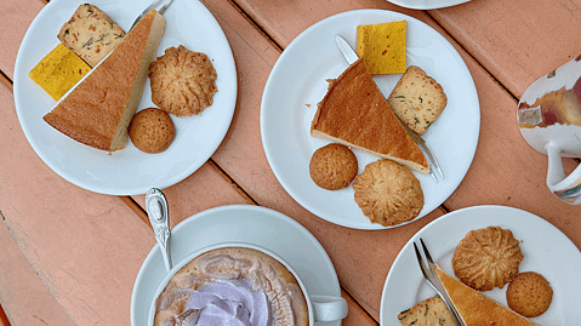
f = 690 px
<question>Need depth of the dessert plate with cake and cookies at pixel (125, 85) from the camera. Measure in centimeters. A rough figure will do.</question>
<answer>54 centimeters</answer>
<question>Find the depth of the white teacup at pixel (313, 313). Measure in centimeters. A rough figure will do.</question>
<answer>47 centimeters</answer>
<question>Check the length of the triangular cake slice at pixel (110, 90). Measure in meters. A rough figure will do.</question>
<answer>0.12 meters</answer>
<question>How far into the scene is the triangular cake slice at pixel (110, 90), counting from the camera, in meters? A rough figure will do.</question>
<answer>0.54 meters</answer>
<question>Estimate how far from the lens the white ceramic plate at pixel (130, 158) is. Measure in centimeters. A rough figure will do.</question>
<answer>55 centimeters</answer>
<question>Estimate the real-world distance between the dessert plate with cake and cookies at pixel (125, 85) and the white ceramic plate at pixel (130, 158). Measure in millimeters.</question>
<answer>58 millimeters</answer>
